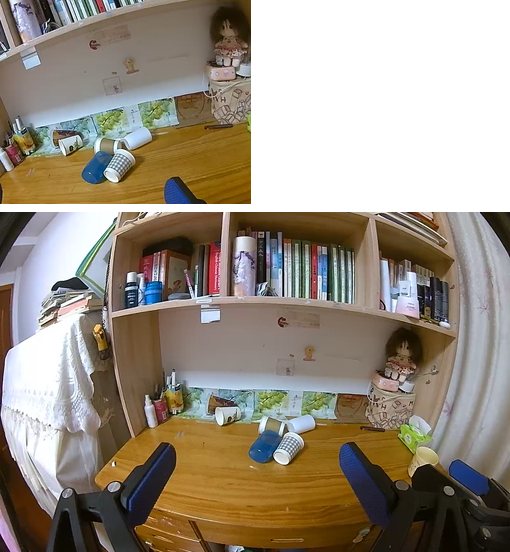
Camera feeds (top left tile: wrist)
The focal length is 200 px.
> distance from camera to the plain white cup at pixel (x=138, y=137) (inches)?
26.9
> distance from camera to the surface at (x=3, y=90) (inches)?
32.2
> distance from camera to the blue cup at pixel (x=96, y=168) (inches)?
22.1
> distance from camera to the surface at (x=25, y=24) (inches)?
18.1
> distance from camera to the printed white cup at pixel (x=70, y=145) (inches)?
29.4
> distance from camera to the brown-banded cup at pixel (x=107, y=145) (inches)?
26.4
